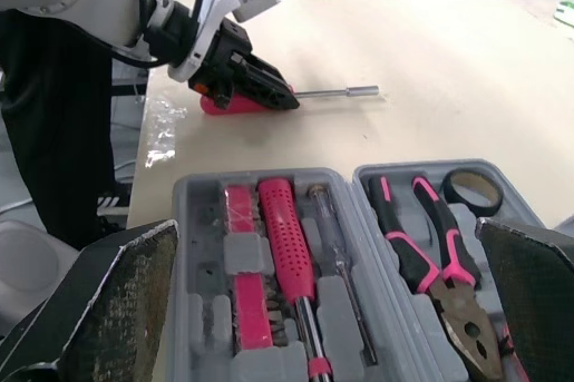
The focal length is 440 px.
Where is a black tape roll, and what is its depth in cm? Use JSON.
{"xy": [463, 178], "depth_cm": 33.1}
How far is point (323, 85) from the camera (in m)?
0.459
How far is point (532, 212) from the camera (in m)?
0.306
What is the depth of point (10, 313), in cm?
33.4
